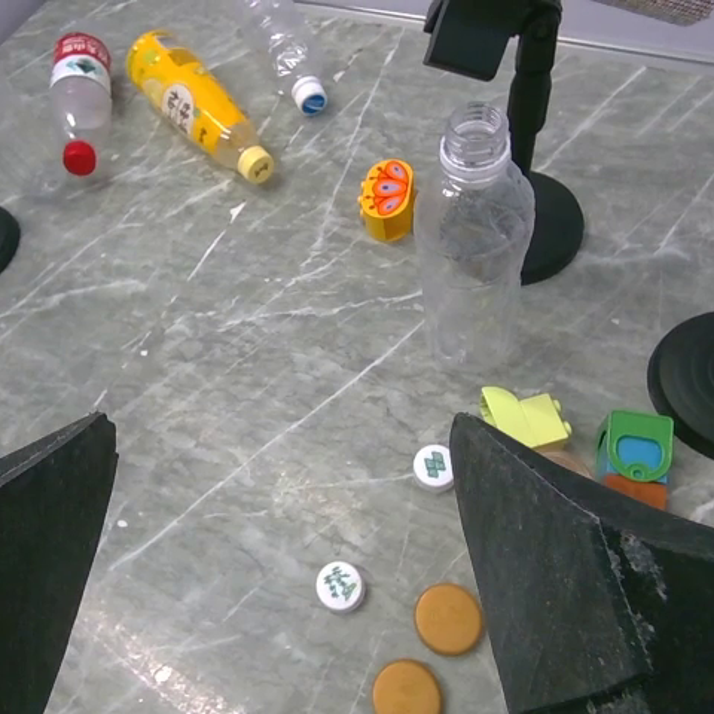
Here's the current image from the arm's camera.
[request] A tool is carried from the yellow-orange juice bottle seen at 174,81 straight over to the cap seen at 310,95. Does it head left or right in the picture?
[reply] Right.
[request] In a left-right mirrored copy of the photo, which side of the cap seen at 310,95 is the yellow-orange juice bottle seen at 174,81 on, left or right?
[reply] Right.
